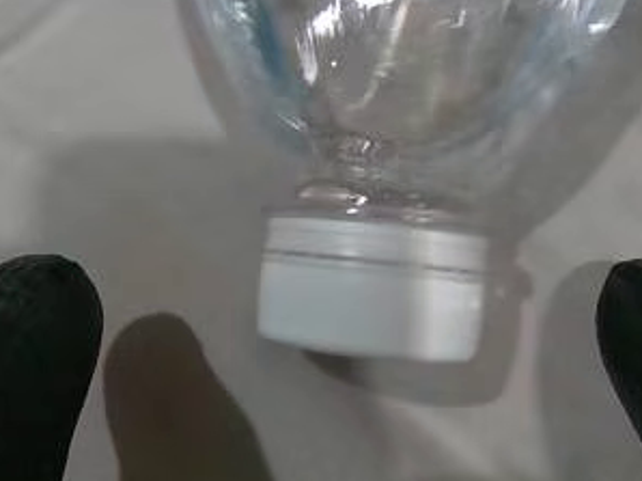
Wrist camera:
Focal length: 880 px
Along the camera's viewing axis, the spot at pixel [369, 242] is 0.098 m out.
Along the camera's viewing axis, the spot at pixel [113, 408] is 0.122 m out.
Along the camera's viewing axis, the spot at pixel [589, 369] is 0.111 m out.
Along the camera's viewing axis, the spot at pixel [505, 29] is 0.097 m out.
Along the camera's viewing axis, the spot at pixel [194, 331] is 0.121 m out.
